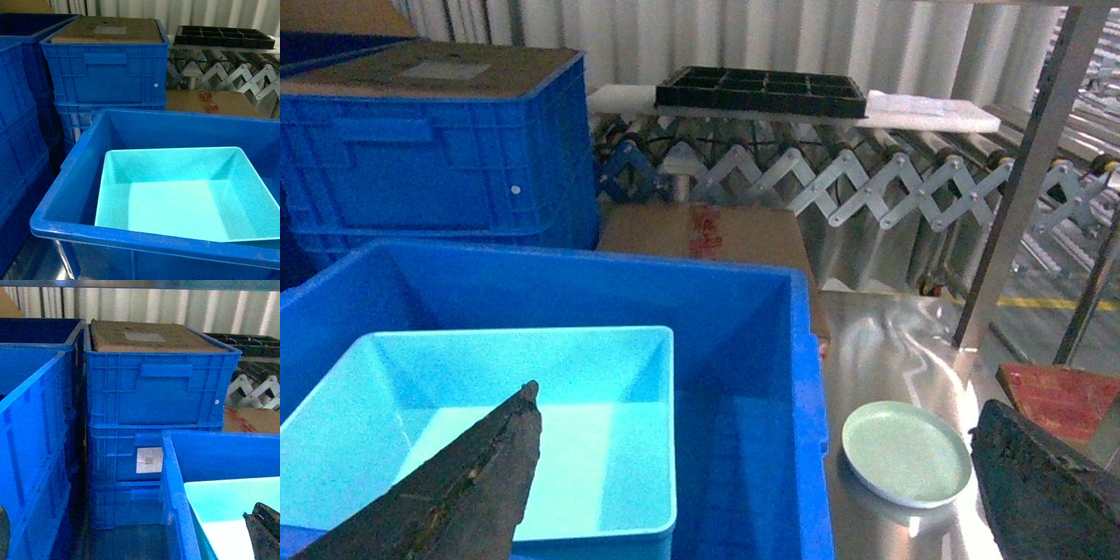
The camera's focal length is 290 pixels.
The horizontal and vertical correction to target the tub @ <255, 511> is 4.3 centimetres right and 0.3 centimetres up.
